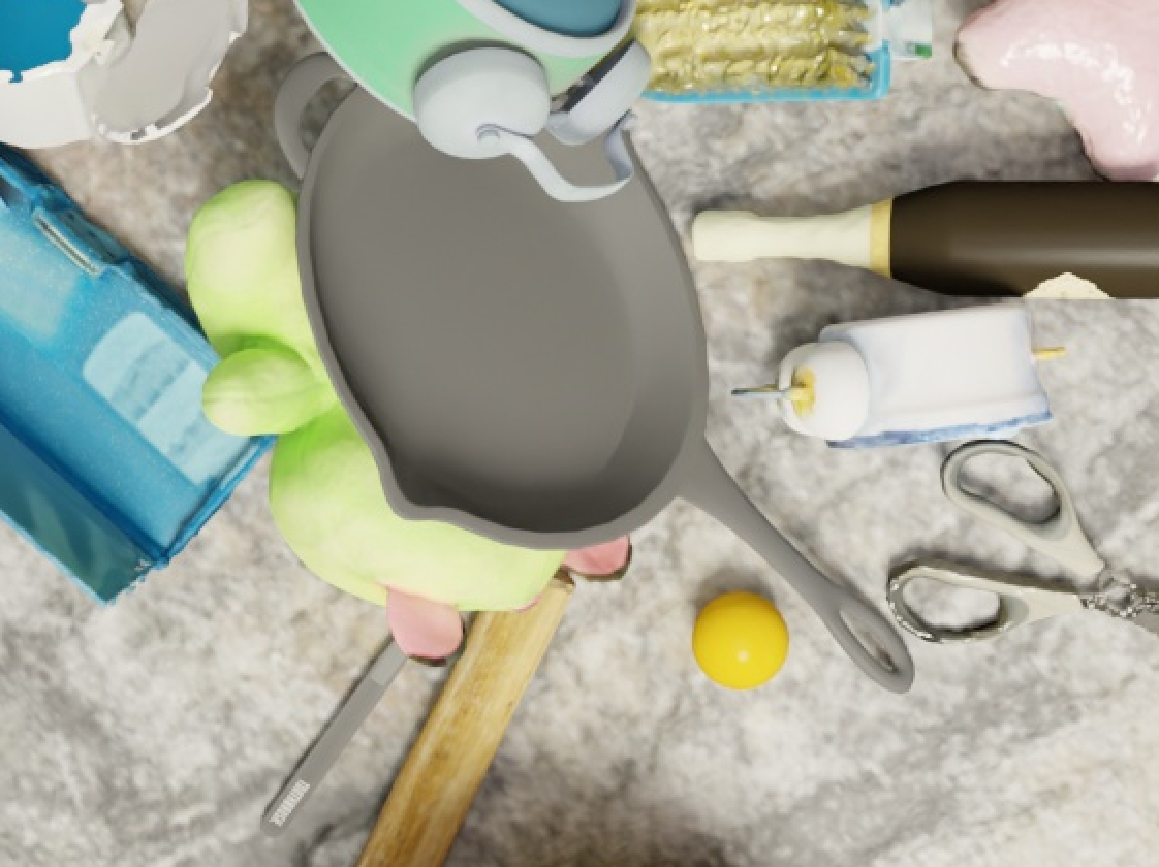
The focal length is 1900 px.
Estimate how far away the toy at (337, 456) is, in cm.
73.5
